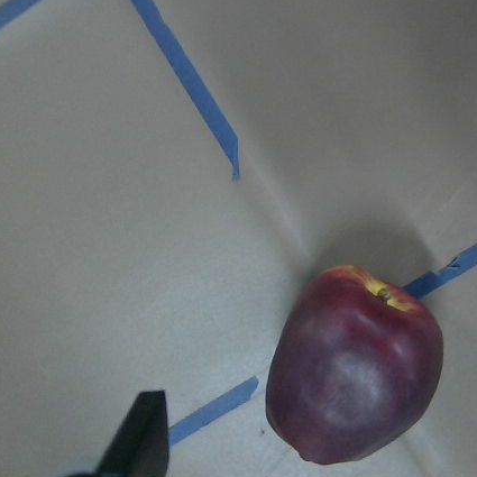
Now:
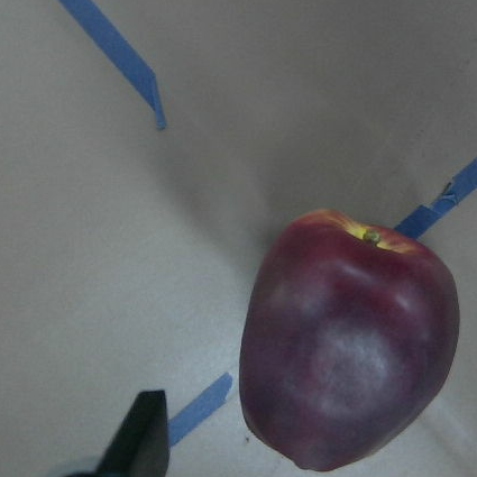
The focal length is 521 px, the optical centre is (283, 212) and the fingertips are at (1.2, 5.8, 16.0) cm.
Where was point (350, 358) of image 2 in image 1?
[353, 383]
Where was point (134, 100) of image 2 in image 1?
[217, 154]
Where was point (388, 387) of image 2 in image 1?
[378, 410]
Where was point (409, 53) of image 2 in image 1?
[439, 151]
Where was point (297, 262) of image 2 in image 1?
[324, 306]
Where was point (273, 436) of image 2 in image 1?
[287, 431]
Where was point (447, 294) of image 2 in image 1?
[433, 348]
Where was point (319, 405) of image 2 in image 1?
[325, 414]
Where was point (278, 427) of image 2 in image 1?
[292, 425]
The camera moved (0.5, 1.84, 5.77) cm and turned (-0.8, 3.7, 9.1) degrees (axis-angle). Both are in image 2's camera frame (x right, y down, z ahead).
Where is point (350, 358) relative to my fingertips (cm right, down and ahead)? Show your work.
In image 1: (353, 383)
Lens distortion: small
Corrected for the turn = (353, 383) rotated by (0.8, -3.7, -9.1) degrees = (344, 363)
Disparity in x = 344 - 350 = -6 px, too small to triangulate
Estimated depth ~ 15.4 cm
Right of the camera = (x - centre x) * depth / focal length = (350 - 283) * 15.4 / 521 = 2.0 cm
Down from the camera = (y - centre y) * depth / focal length = (358 - 212) * 15.4 / 521 = 4.3 cm
From the fingertips = (right, down, depth) - fingertips = (2.0, 4.3, 15.4) - (1.2, 5.8, 16.0) = (0.8, -1.5, -0.6) cm
Between the fingers? maybe
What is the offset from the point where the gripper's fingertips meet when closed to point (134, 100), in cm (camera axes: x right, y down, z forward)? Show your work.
In image 1: (217, 154)
Lens distortion: small
Corrected for the turn = (217, 154) rotated by (0.8, -3.7, -9.1) degrees = (173, 160)
Disparity in y = 160 - 100 = 60 px
Pixels from centre = 160 - 212 = -52 px
Depth = (focal length * move down - pixels from centre * move ahead) / disparity = (521 * 1.84 - (-52) * 5.77) / 60 = (958.64 - (-300.04)) / 60 = 1258.68 / 60 = 21.0 cm
Right of the camera = (x - centre x) * depth / focal length = (134 - 283) * 21.0 / 521 = -6.0 cm
Down from the camera = (y - centre y) * depth / focal length = (100 - 212) * 21.0 / 521 = -4.5 cm
From the fingertips = (right, down, depth) - fingertips = (-6.0, -4.5, 21.0) - (1.2, 5.8, 16.0) = (-7.2, -10.3, 5.0) cm
Between the fingers? no
